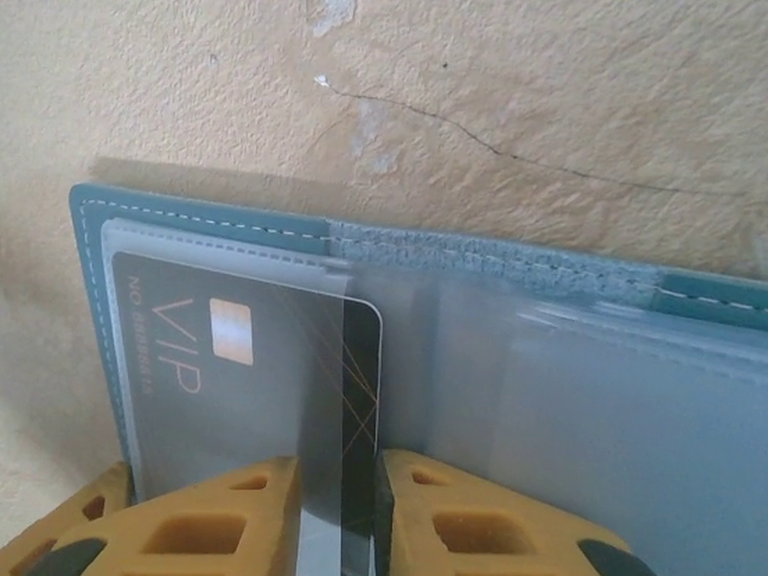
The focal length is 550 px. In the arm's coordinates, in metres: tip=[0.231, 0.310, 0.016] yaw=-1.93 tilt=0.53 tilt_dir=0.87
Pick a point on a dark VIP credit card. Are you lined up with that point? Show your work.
Dark VIP credit card: at (362, 368)
Where the gripper would land: (341, 478)
Gap right in the image ≈ 0.005 m
Gap up in the image ≈ 0.022 m
Image right, in the arm's axes = (cos(yaw), sin(yaw)) = (cos(-1.93), sin(-1.93)) = (-0.352, -0.936)
Image up, in the arm's axes = (-sin(yaw), cos(yaw)) = (0.936, -0.352)
Move = gap right · image right + gap up · image up = 0.005 · (-0.352, -0.936) + 0.022 · (0.936, -0.352) = (0.019, -0.012) m
New position = tip + move = (0.231, 0.310) + (0.019, -0.012) = (0.250, 0.298) m
Length of the move = √(0.019² + (-0.012)²) = 0.022 m
Lined up (within 0.02 m)? 0.022 ≥ 0.02, so no
